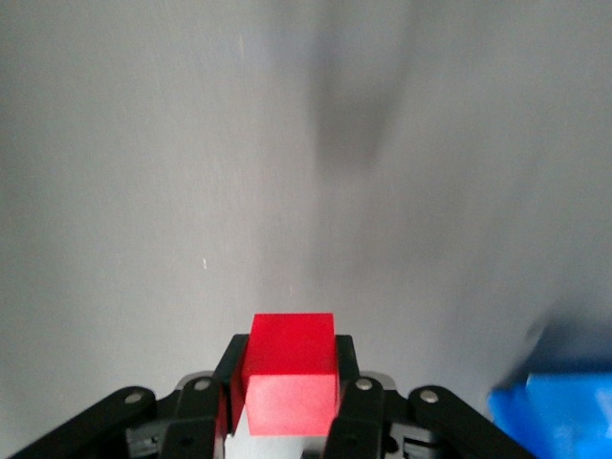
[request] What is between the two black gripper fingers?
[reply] A red block is between the gripper fingers.
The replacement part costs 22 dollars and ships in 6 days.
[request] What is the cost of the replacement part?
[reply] The replacement part costs 22 dollars.
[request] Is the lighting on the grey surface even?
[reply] No, the surface has brighter areas and soft, darker shadows.
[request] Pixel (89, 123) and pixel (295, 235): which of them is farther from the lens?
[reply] pixel (295, 235)
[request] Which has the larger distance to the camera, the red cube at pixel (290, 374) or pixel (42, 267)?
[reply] pixel (42, 267)
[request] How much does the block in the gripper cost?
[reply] Can't tell from the photo.
